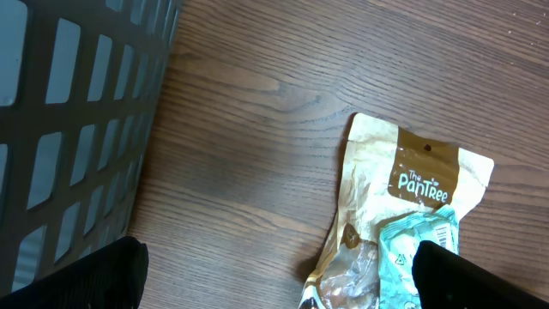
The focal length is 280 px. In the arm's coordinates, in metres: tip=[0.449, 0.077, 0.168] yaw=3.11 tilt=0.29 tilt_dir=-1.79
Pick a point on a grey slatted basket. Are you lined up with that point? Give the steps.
Grey slatted basket: at (84, 47)
Going straight down, the gripper lands at: (264, 159)
Offset right in the image: about -0.075 m
Offset up in the image: about 0.072 m
Image right, in the arm's axes = (cos(yaw), sin(yaw)) = (cos(3.11), sin(3.11)) = (-1.000, 0.032)
Image up, in the arm's axes = (-sin(yaw), cos(yaw)) = (-0.032, -1.000)
Move = offset right * image right + offset up * image up = -0.075 * (-1.000, 0.032) + 0.072 * (-0.032, -1.000) = (0.073, -0.074) m
Goal = tip + move = (0.449, 0.077) + (0.073, -0.074) = (0.522, 0.003) m
Length of the move = sqrt(0.073^2 + (-0.074)^2) = 0.104 m
Lined up (within 0.02 m)? 0.104 >= 0.02, so no
